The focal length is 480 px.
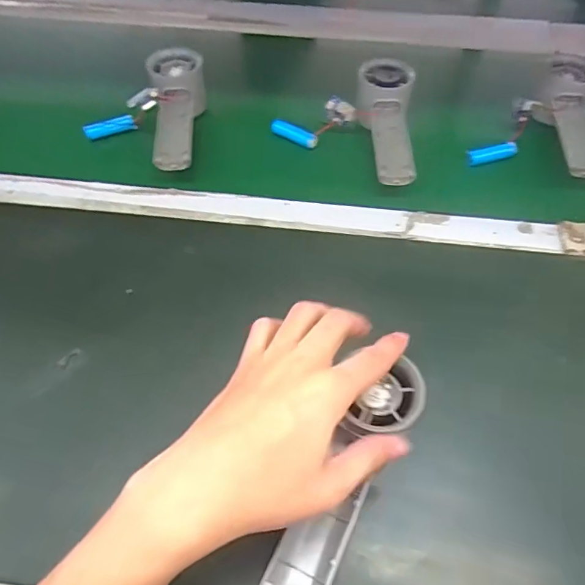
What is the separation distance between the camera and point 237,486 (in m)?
0.218

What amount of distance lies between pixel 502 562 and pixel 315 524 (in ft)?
0.856

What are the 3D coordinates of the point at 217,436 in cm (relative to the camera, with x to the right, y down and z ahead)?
(-3.7, 7.0, 23.6)

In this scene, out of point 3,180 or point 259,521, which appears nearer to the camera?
point 259,521

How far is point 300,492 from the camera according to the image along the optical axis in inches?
8.97

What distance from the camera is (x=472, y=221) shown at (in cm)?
46.0

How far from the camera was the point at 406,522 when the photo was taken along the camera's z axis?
48.1 centimetres

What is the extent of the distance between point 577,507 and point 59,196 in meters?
0.568

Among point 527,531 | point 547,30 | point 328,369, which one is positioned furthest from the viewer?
point 547,30

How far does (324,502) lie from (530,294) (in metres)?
0.362

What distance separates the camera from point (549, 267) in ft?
1.609

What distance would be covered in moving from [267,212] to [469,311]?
242 millimetres

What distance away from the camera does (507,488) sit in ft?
1.549

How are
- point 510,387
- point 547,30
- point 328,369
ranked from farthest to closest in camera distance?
point 547,30 → point 510,387 → point 328,369

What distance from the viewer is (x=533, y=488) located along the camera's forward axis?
46.3cm

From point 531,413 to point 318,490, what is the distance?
13.27 inches

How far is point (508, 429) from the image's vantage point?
1.602ft

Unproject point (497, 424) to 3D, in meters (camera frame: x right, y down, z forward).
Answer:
(0.209, 0.134, 0.493)

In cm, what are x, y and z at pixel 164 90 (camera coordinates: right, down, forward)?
(-13.7, -21.8, 52.1)

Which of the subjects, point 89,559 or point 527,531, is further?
point 527,531

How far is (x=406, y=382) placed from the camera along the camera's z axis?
1.033 ft

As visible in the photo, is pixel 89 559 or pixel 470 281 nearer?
pixel 89 559

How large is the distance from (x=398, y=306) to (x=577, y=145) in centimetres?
23.6
